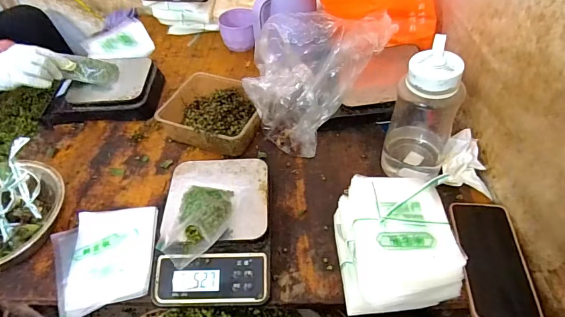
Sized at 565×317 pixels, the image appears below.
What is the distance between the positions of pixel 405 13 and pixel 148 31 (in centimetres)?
63.1

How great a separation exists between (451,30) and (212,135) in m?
0.49

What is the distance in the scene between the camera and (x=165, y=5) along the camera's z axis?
89.5 cm

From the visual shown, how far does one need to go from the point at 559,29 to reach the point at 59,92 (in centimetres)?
84.8

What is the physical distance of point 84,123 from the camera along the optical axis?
738 millimetres

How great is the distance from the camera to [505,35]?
20.90 inches

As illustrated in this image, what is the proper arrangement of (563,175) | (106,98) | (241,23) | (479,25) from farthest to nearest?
(241,23), (106,98), (479,25), (563,175)

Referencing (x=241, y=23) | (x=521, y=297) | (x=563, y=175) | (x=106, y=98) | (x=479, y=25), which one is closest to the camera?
(x=563, y=175)

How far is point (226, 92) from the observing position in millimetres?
705

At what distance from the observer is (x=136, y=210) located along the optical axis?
0.59 metres

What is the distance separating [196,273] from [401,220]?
272 mm

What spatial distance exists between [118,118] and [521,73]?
0.68m

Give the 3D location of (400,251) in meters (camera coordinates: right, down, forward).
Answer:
(0.137, 0.108, 0.442)

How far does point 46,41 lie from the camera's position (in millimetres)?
1018

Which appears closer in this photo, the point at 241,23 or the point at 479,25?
the point at 479,25

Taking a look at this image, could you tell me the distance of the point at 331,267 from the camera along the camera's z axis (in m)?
0.51

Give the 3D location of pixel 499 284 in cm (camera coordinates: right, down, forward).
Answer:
(33.1, 19.3, 58.4)

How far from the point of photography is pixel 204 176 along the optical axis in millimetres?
570

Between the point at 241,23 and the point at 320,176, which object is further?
the point at 241,23

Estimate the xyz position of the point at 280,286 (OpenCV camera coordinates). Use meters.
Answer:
(-0.003, 0.169, 0.501)

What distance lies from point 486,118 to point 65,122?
30.11 inches

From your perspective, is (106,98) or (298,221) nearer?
(298,221)

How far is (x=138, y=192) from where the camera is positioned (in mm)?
615
